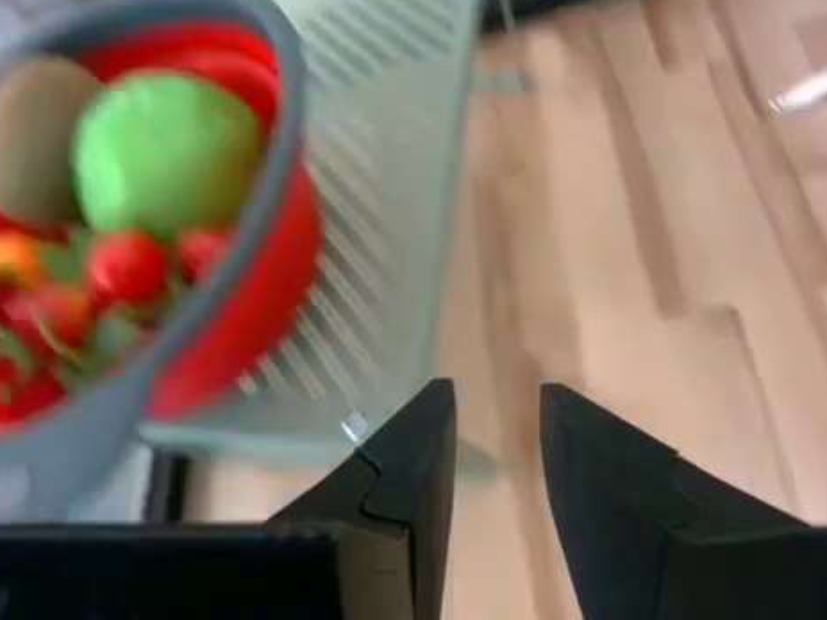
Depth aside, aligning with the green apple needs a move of 110 millimeters to the left and 41 millimeters up.
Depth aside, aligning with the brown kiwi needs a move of 179 millimeters to the left and 47 millimeters up.
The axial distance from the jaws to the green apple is 117 millimeters.
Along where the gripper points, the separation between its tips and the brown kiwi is 143 millimeters.
